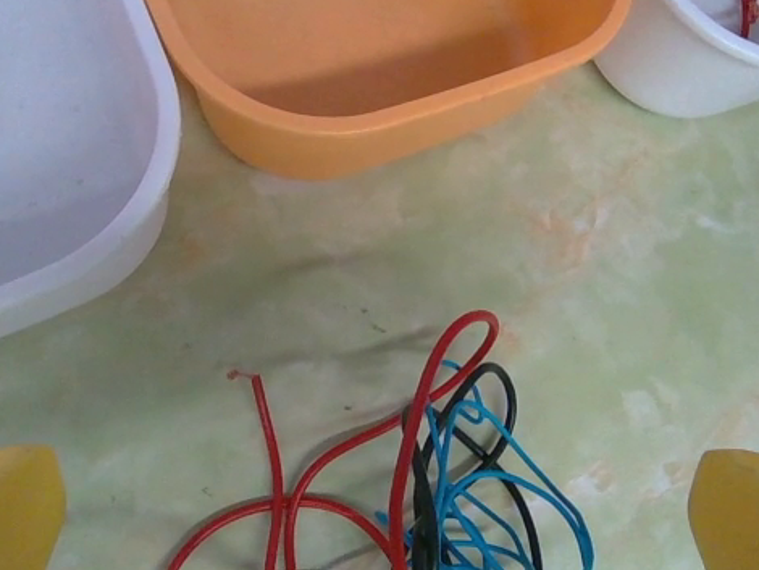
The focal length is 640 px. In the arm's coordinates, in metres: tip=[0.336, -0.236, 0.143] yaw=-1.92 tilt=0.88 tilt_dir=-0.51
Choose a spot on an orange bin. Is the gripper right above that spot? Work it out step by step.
Orange bin: pixel (359, 10)
Spot straight below the gripper: (307, 462)
Gap right in the image ≈ 0.013 m
Gap up in the image ≈ 0.181 m
Image right, in the arm's axes = (cos(yaw), sin(yaw)) = (cos(-1.92), sin(-1.92)) = (-0.342, -0.940)
Image up, in the arm's axes = (-sin(yaw), cos(yaw)) = (0.940, -0.342)
Move = gap right · image right + gap up · image up = 0.013 · (-0.342, -0.940) + 0.181 · (0.940, -0.342) = (0.166, -0.074) m
Goal = tip + move = (0.336, -0.236) + (0.166, -0.074) = (0.502, -0.310) m
Distance to move = √(0.166² + (-0.074)²) = 0.182 m
Lined up (within 0.02 m)? 0.182 ≥ 0.02, so no
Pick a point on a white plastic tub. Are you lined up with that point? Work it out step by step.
White plastic tub: pixel (15, 97)
Spot straight below the gripper: (307, 462)
Gap right in the image ≈ -0.113 m
Gap up in the image ≈ 0.124 m
Image right, in the arm's axes = (cos(yaw), sin(yaw)) = (cos(-1.92), sin(-1.92)) = (-0.342, -0.940)
Image up, in the arm's axes = (-sin(yaw), cos(yaw)) = (0.940, -0.342)
Move = gap right · image right + gap up · image up = -0.113 · (-0.342, -0.940) + 0.124 · (0.940, -0.342) = (0.155, 0.064) m
Goal = tip + move = (0.336, -0.236) + (0.155, 0.064) = (0.491, -0.172) m
Distance to move = √(0.155² + 0.064²) = 0.168 m
Lined up (within 0.02 m)? 0.168 ≥ 0.02, so no
